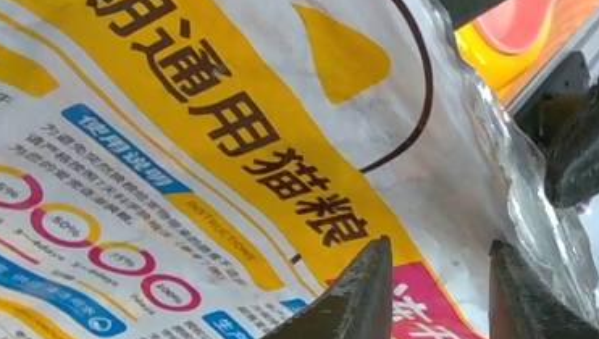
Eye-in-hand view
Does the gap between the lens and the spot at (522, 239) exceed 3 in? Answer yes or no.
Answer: Yes.
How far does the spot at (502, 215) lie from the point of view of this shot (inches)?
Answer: Approximately 5.7 in.
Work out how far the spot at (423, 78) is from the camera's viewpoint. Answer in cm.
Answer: The camera is 13.7 cm from the spot at (423, 78).
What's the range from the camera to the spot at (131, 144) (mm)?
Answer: 174 mm, roughly.
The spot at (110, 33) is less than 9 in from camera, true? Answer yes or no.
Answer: Yes.
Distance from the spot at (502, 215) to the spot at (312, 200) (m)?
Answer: Approximately 0.049 m.
